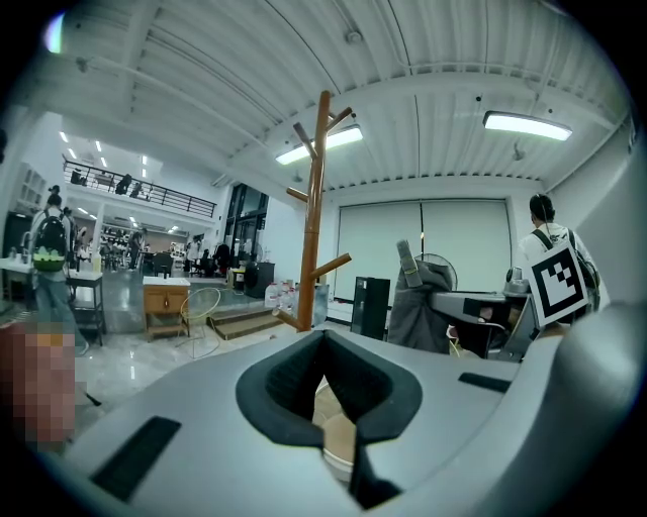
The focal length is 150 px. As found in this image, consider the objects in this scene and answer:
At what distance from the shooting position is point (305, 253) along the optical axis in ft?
1.090

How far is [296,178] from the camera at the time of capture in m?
2.636

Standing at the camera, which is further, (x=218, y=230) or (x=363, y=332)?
(x=218, y=230)

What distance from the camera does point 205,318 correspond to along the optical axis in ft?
7.911

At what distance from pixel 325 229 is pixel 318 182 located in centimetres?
361.0

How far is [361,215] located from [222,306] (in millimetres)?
3825

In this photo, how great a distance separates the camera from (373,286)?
7.523 ft

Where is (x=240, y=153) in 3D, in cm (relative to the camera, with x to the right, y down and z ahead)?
(-154.3, -190.4, 229.5)

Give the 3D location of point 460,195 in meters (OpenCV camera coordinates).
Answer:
(2.783, -1.257, 2.372)

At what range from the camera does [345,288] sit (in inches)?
145.84

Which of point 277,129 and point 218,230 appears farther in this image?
point 218,230

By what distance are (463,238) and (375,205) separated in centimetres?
205.8

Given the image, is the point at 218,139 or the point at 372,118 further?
the point at 218,139

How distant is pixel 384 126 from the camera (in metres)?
1.667

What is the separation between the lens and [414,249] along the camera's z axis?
9.603 ft

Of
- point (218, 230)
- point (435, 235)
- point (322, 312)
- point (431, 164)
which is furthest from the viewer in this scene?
point (218, 230)

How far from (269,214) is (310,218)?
210.38 inches

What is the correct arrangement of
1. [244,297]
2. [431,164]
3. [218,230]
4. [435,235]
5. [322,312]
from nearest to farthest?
[431,164] < [435,235] < [322,312] < [244,297] < [218,230]

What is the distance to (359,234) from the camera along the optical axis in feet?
11.836

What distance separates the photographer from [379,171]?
2.766 meters

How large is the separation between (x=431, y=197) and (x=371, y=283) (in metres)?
2.294

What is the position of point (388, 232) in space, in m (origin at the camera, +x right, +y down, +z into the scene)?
(1.449, -0.541, 3.240)

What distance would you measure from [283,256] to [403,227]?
338.2 cm
